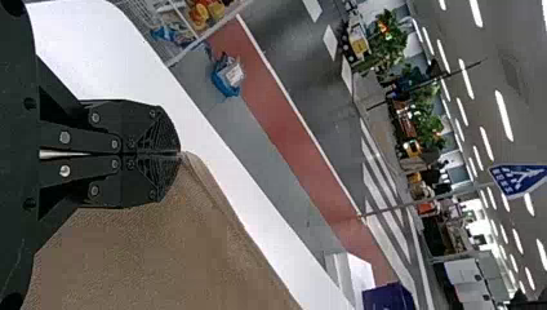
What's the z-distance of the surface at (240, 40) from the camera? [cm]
258.6 centimeters.
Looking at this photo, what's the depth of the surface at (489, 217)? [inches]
307.3 inches.
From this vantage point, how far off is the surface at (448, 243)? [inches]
310.2 inches.
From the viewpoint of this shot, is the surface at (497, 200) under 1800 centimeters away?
Yes.
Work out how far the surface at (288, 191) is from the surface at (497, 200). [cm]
819.9 centimeters.
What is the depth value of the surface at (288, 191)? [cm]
229.7 centimeters.
